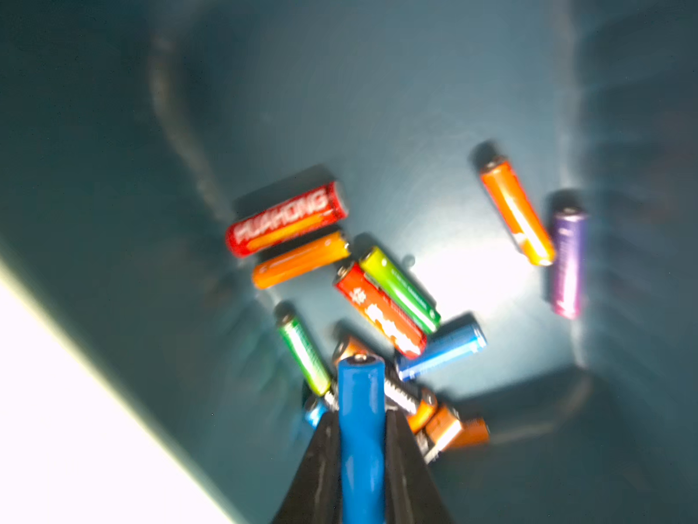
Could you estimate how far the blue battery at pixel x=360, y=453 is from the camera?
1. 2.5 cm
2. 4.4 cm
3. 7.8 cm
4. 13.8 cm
3. 7.8 cm
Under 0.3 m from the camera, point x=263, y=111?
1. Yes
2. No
1. Yes
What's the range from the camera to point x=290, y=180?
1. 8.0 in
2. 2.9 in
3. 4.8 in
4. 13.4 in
3. 4.8 in
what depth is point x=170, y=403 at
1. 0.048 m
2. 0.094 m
2. 0.094 m
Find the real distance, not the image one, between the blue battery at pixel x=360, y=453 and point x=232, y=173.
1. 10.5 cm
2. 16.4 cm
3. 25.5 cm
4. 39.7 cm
1. 10.5 cm
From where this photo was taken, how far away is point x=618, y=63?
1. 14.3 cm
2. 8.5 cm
2. 8.5 cm
